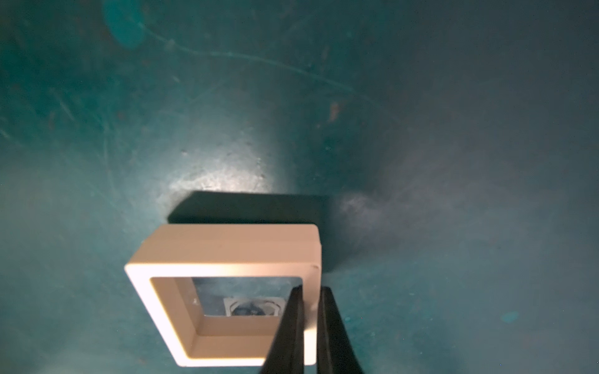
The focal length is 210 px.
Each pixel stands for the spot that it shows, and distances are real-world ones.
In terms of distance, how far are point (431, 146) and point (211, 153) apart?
81mm

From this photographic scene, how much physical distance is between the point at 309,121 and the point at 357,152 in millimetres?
21

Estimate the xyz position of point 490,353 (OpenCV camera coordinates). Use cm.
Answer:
(12.2, 10.5, 13.7)

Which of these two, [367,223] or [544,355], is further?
[544,355]

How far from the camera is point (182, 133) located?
76 millimetres

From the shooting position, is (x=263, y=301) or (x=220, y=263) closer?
(x=220, y=263)

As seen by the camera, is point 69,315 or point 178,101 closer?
point 178,101

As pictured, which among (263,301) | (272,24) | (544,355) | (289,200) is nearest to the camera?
(272,24)

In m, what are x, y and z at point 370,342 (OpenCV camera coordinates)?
(0.042, 0.095, 0.134)

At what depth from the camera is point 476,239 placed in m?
0.095

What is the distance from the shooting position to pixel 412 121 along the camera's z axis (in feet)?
0.237

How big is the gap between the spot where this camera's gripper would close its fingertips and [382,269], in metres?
0.037

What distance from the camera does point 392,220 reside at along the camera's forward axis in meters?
0.091

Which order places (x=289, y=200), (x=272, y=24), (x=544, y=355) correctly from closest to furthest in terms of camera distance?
(x=272, y=24) → (x=289, y=200) → (x=544, y=355)

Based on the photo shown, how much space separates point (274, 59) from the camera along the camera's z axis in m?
0.065

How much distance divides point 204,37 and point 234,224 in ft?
0.214

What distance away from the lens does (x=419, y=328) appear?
0.126 meters

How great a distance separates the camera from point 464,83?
0.067 metres

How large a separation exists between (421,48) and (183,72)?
0.074 metres

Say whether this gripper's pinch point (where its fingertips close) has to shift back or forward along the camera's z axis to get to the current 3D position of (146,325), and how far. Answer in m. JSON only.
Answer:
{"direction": "forward", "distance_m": 0.036}

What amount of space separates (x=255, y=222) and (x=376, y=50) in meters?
0.075

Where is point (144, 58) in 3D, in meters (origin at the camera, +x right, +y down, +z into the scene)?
(-0.050, -0.036, 0.066)

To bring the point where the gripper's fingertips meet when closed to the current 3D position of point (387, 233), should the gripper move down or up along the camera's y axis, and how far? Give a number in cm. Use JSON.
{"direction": "up", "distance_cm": 3.0}

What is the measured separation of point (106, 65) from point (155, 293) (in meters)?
0.076

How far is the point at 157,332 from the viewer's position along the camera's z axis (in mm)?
133

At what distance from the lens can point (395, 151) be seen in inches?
3.04

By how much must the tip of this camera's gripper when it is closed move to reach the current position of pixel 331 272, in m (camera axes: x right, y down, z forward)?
(0.009, -0.009, 0.011)
